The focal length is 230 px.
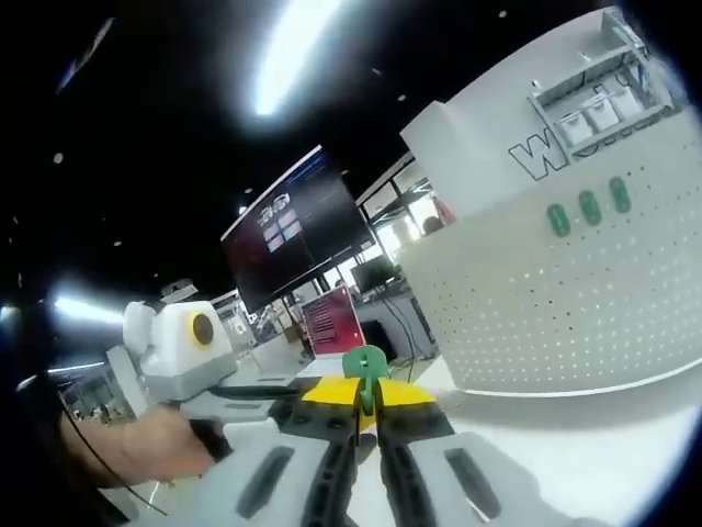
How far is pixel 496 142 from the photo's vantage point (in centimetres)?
207.1

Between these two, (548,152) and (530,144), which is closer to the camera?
(548,152)

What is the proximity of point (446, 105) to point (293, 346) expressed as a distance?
485.4cm

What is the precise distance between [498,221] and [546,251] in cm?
8.5

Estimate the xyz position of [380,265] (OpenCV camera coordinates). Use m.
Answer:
(0.192, -0.059, 3.036)

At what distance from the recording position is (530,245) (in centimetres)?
26.4

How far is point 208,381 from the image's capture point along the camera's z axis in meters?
0.123

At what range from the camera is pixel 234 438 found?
0.287 ft

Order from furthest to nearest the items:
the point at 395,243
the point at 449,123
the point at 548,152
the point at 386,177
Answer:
1. the point at 395,243
2. the point at 386,177
3. the point at 449,123
4. the point at 548,152

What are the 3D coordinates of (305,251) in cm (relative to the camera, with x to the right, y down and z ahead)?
(-18.7, -5.5, 71.0)

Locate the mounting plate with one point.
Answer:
[570,306]

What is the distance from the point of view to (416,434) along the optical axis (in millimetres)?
60

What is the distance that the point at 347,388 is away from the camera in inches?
3.56

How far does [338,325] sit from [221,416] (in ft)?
2.333

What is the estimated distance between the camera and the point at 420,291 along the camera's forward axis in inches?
18.33

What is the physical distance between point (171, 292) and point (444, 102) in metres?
6.107

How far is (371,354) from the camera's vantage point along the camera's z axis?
0.432 feet

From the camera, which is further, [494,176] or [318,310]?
[494,176]
